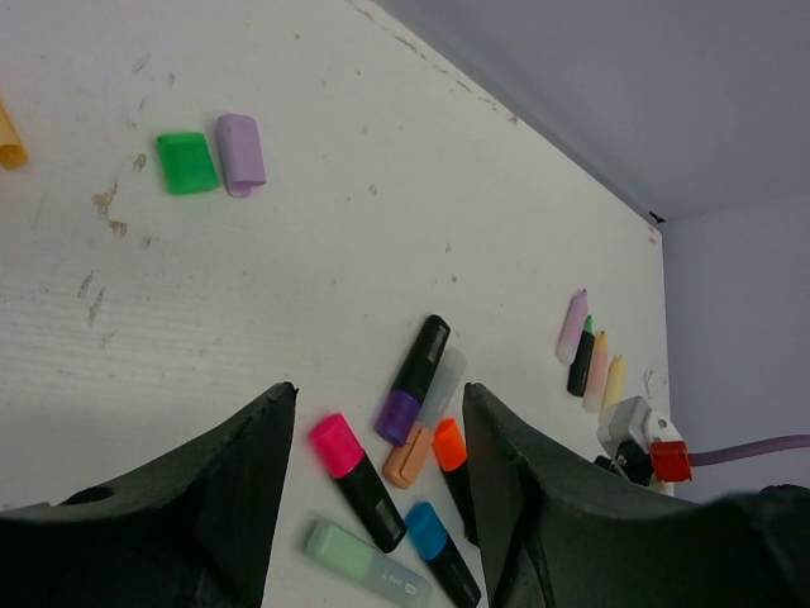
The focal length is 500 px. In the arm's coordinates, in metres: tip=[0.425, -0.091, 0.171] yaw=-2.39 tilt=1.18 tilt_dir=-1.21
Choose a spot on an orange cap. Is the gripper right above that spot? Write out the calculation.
Orange cap: at (448, 442)
Going straight down, the gripper lands at: (189, 393)
Error right in the image ≈ 0.194 m
Error up in the image ≈ -0.036 m
Image right, in the arm's axes = (cos(yaw), sin(yaw)) = (cos(-2.39), sin(-2.39)) = (-0.731, -0.683)
Image up, in the arm's axes = (-sin(yaw), cos(yaw)) = (0.683, -0.731)
Move = error right · image right + error up · image up = 0.194 · (-0.731, -0.683) + (-0.036) · (0.683, -0.731) = (-0.166, -0.106) m
Goal = tip + move = (0.425, -0.091) + (-0.166, -0.106) = (0.259, -0.197) m
Length of the move = √((-0.166)² + (-0.106)²) = 0.197 m
Lined up (within 0.02 m)? 0.197 ≥ 0.02, so no
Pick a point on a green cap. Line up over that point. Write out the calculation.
Green cap: at (184, 152)
Going straight down, the gripper lands at: (189, 393)
Error right in the image ≈ -0.019 m
Error up in the image ≈ 0.126 m
Image right, in the arm's axes = (cos(yaw), sin(yaw)) = (cos(-2.39), sin(-2.39)) = (-0.731, -0.683)
Image up, in the arm's axes = (-sin(yaw), cos(yaw)) = (0.683, -0.731)
Move = error right · image right + error up · image up = -0.019 · (-0.731, -0.683) + 0.126 · (0.683, -0.731) = (0.100, -0.079) m
Goal = tip + move = (0.425, -0.091) + (0.100, -0.079) = (0.525, -0.170) m
Length of the move = √(0.100² + (-0.079)²) = 0.127 m
Lined up before moving (within 0.02 m)? 0.127 ≥ 0.02, so no
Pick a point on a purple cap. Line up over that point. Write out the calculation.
Purple cap: at (237, 132)
Going straight down, the gripper lands at: (189, 393)
Error right in the image ≈ 0.007 m
Error up in the image ≈ 0.145 m
Image right, in the arm's axes = (cos(yaw), sin(yaw)) = (cos(-2.39), sin(-2.39)) = (-0.731, -0.683)
Image up, in the arm's axes = (-sin(yaw), cos(yaw)) = (0.683, -0.731)
Move = error right · image right + error up · image up = 0.007 · (-0.731, -0.683) + 0.145 · (0.683, -0.731) = (0.094, -0.111) m
Goal = tip + move = (0.425, -0.091) + (0.094, -0.111) = (0.519, -0.202) m
Length of the move = √(0.094² + (-0.111)²) = 0.145 m
Lined up before moving (within 0.02 m)? 0.145 ≥ 0.02, so no
